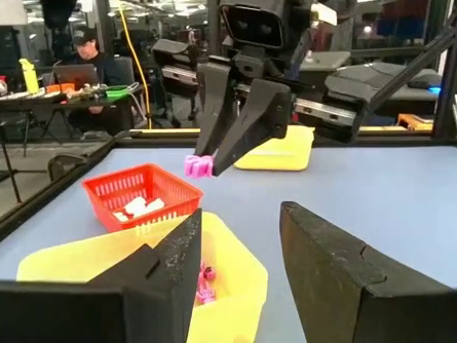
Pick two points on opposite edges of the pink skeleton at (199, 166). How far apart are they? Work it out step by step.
True size ≈ 2.0 cm
Edges: (184, 166), (213, 166)
Size in pixels = 213 - 184 = 29 px
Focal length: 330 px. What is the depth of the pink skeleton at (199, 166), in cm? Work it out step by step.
Distance = focal length × true size / size in pixels = 330 × 2.0 / 29 = 22.8 cm
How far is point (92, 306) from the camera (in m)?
0.04
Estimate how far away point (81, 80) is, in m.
2.31
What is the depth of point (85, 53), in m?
2.84
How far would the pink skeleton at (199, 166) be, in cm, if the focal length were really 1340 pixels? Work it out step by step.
Distance = focal length × true size / size in pixels = 1340 × 2.0 / 29 = 92.4 cm
